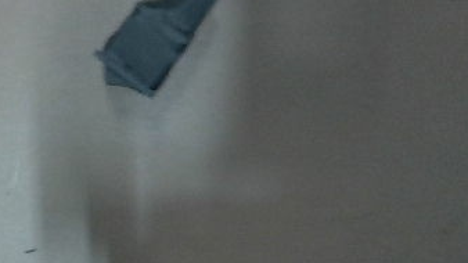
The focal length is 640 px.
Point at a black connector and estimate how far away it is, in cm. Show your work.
Position in the image: (140, 54)
Edges: (132, 14), (180, 53)
Size in the image = √((180 − 132)² + (53 − 14)²) = 62 px
Actual size ≈ 1.8 cm
Depth = focal length × actual size ÷ size in the image = 640 × 1.8 ÷ 62 = 18.6 cm
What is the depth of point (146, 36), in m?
0.187
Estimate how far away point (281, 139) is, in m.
0.201
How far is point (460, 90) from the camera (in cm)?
19.3
